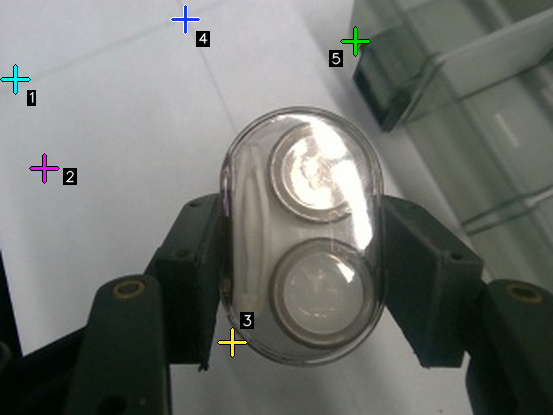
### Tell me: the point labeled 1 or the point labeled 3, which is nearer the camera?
The point labeled 3

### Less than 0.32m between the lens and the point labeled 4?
Yes

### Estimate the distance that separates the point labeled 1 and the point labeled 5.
About 0.156m

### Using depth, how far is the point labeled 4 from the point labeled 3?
About 0.143m

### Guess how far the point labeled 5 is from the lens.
About 0.164m

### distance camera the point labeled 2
About 0.159m

